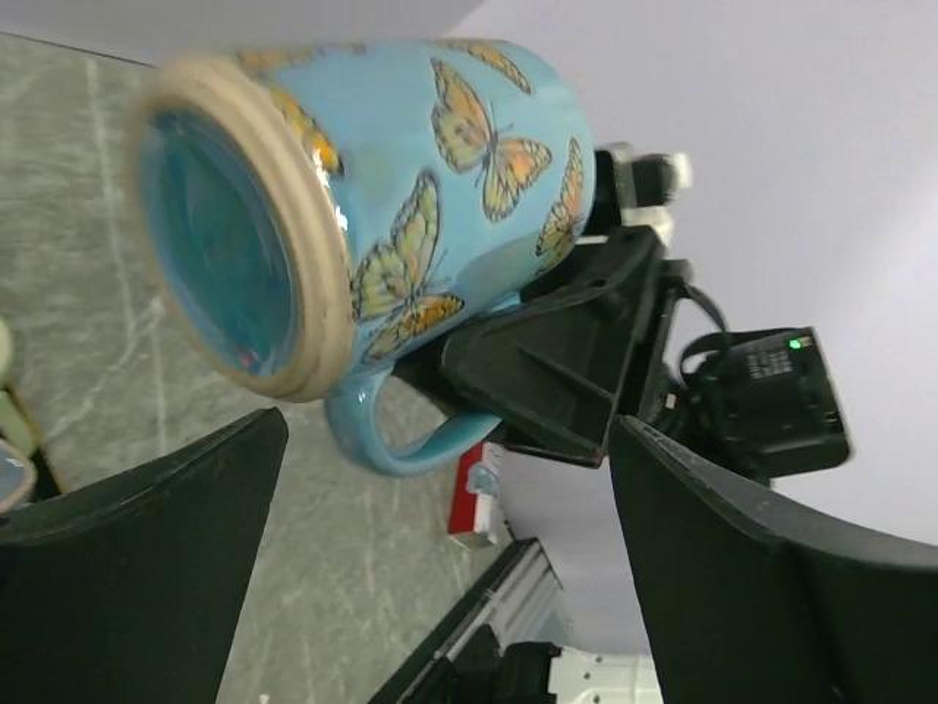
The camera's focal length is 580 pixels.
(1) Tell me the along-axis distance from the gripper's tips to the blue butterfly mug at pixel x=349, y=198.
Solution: 1.2 cm
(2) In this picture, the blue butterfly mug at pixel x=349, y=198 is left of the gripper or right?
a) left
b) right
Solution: a
